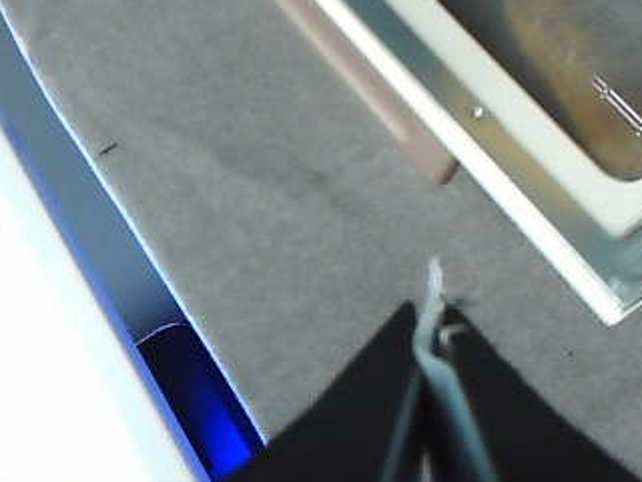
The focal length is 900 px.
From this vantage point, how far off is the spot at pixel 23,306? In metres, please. Close to 0.422 metres.
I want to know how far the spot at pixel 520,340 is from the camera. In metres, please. I'd estimate 0.382 metres.
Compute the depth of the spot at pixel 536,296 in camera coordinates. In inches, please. Approximately 15.2 inches.
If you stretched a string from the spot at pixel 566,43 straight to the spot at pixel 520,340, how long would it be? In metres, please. It comes to 0.141 metres.
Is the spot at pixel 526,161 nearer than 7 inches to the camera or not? no
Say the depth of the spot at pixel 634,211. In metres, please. It's roughly 0.296 metres from the lens.
